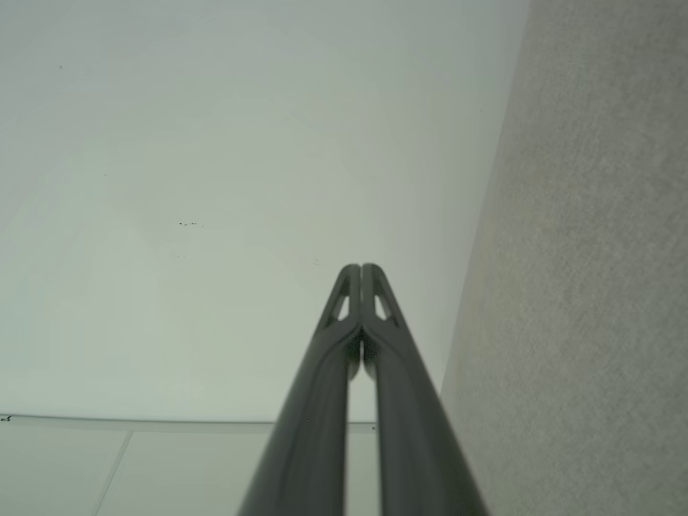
point (210, 132) observed depth ... 576 millimetres
viewer distance to point (133, 203) ... 653 millimetres
distance from point (620, 473) to point (62, 431) ... 1183 millimetres
point (0, 271) distance to camera ... 739 millimetres
farther item, point (62, 431) vs point (570, 425) ... Point (62, 431)
measured distance point (0, 271) to point (570, 425) ... 1026 millimetres
